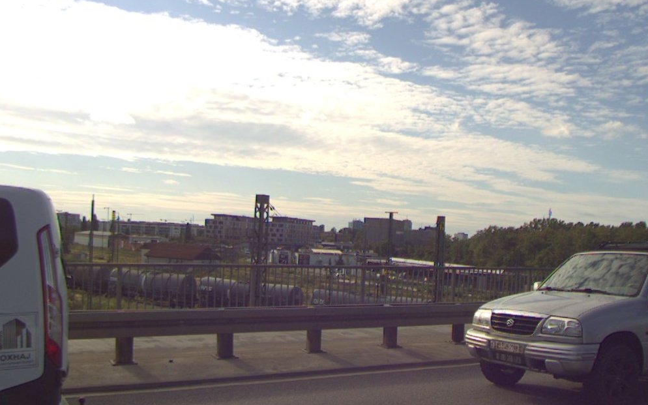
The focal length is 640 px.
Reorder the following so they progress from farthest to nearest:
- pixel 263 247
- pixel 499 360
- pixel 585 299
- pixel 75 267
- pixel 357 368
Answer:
pixel 263 247, pixel 357 368, pixel 499 360, pixel 585 299, pixel 75 267

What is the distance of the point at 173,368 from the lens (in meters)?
7.64

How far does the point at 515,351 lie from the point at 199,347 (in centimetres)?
425

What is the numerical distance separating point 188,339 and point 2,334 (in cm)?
552

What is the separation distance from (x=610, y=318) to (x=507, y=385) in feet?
4.68

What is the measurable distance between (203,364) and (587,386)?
4392 millimetres

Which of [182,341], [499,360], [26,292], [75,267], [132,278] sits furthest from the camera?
[132,278]

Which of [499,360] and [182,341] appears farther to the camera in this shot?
[182,341]

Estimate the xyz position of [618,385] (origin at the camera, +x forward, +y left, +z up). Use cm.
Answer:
(650, -303, -181)

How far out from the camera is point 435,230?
38.0 m

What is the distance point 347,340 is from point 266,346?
134 centimetres

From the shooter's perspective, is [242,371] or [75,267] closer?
[75,267]

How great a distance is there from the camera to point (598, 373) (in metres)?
6.36

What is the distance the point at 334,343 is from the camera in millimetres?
9363

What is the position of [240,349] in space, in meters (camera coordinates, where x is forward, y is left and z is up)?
(8.63, 1.14, -1.94)

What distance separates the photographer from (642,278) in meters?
7.01

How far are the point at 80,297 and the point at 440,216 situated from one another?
1367 inches

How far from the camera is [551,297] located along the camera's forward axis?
6831 mm

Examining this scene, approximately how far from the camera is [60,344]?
3987 mm

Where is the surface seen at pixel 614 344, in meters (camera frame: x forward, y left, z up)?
(6.53, -2.98, -1.41)

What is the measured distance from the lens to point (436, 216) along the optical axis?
124 feet

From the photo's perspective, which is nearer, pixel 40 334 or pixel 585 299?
pixel 40 334

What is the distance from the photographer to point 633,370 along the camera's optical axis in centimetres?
660
